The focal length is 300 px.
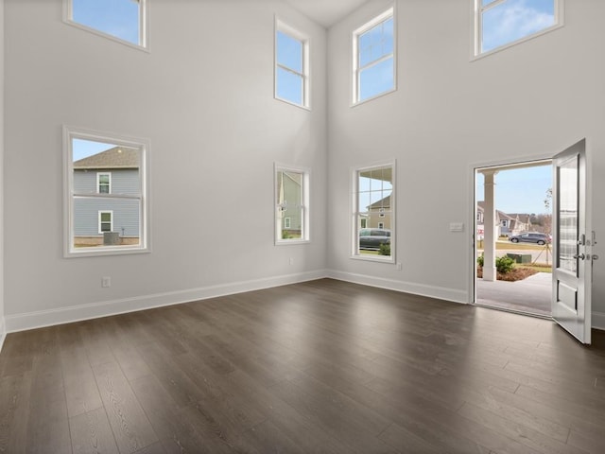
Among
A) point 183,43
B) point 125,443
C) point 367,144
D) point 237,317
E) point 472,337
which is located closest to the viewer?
point 125,443

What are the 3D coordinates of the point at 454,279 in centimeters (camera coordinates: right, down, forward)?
(232, 80, 461)

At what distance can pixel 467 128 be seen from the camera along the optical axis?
448 cm

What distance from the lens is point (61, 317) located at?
3.60 meters

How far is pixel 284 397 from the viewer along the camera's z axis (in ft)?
6.79

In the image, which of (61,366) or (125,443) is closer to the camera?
(125,443)

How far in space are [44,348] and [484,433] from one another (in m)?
3.69

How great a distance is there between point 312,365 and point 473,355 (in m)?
1.48

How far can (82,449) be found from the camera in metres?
1.59

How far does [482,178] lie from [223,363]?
680 centimetres

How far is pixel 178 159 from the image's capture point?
4.52 meters

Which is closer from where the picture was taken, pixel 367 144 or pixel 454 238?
pixel 454 238

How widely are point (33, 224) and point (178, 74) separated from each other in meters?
2.78

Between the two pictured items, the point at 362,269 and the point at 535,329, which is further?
the point at 362,269

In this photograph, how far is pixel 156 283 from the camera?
14.2 ft

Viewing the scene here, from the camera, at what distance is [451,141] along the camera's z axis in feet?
15.3

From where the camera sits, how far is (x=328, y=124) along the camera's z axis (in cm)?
661

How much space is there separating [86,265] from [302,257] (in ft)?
11.9

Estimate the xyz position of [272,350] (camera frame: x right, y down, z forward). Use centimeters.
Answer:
(-28, 116, 285)

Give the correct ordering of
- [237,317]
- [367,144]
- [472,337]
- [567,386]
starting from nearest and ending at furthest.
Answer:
[567,386], [472,337], [237,317], [367,144]

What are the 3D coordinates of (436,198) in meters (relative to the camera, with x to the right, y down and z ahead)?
(2.14, -0.46, 4.83)

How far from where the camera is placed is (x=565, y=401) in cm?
201

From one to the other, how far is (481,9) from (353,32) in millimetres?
2460
